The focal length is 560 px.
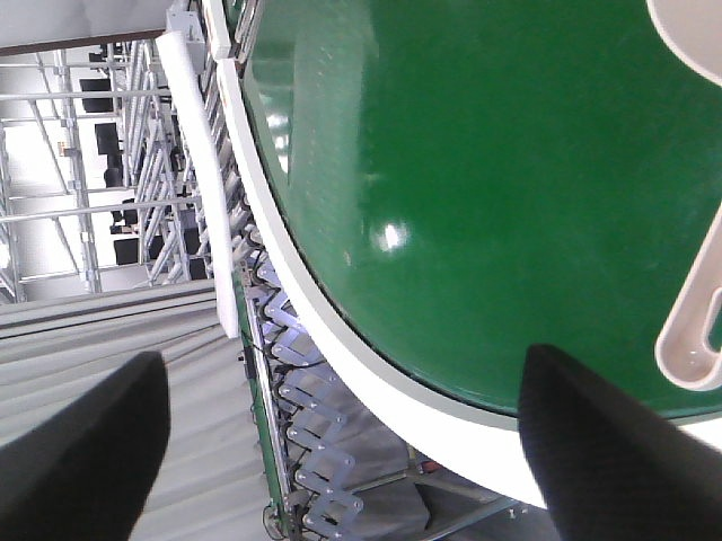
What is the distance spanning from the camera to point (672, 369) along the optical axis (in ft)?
0.830

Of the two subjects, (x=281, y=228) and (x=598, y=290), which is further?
(x=281, y=228)

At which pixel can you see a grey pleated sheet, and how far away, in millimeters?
(125, 321), 2086 millimeters

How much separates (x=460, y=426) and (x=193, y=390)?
1677 millimetres

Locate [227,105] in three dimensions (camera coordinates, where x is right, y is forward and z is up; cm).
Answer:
(-26.6, 126.0, 32.0)

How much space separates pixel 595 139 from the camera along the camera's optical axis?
1.269 ft

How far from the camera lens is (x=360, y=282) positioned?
0.800 metres

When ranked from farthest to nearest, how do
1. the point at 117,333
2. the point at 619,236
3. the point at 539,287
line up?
1. the point at 117,333
2. the point at 539,287
3. the point at 619,236

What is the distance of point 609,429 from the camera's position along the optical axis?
0.295ft

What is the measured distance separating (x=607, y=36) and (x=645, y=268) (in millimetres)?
154

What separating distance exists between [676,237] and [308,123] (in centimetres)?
65.1

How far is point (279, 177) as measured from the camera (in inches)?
43.91

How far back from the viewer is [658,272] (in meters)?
0.355

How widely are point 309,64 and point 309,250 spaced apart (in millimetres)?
318

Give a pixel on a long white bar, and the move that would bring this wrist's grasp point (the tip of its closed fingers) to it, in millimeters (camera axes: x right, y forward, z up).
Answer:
(209, 192), offset (-441, 1690, 210)

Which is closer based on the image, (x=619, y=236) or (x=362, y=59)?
(x=619, y=236)

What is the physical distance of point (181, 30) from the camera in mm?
1744

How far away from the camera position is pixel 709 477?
0.243ft

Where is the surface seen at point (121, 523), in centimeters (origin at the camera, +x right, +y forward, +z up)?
(-3.9, 9.9, -4.9)
